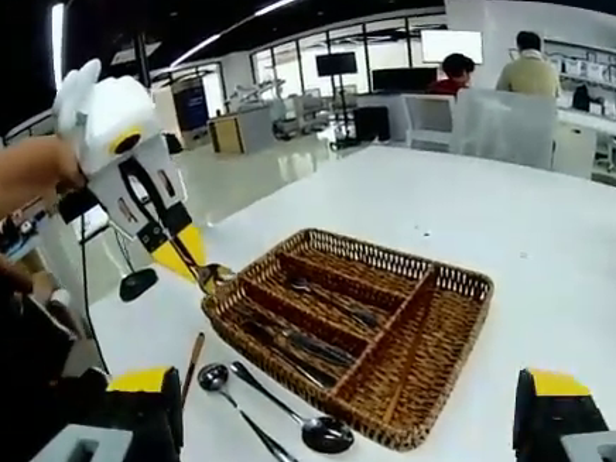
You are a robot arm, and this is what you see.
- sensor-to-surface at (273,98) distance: 559.3 centimetres.
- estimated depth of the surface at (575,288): 34.6 centimetres.
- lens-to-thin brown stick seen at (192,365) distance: 38.1 centimetres.
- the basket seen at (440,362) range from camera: 30.9 centimetres.
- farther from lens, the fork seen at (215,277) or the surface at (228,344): The surface at (228,344).
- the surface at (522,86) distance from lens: 143.4 centimetres.
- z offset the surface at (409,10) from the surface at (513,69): 280.5 centimetres.
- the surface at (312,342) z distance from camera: 37.7 centimetres.
